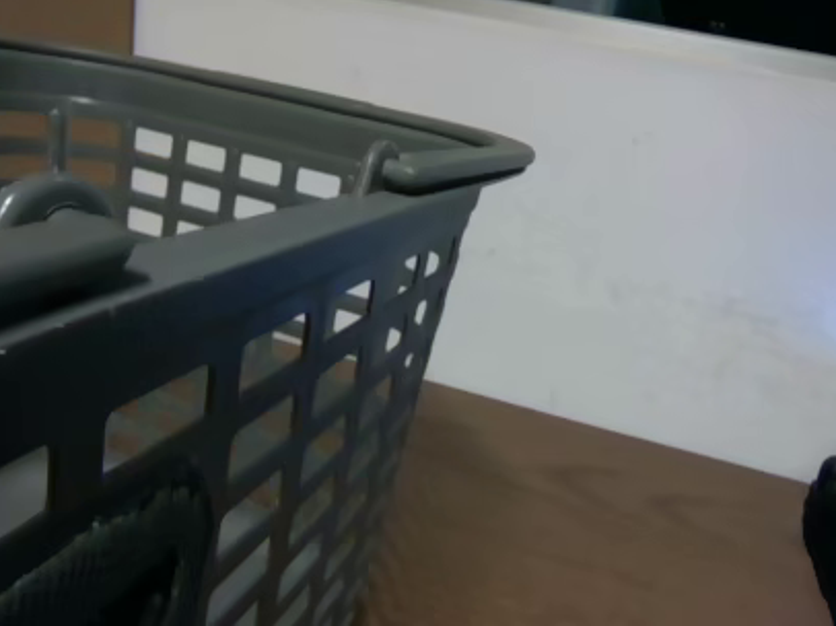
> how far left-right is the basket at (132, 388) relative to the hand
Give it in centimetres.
4.9cm left
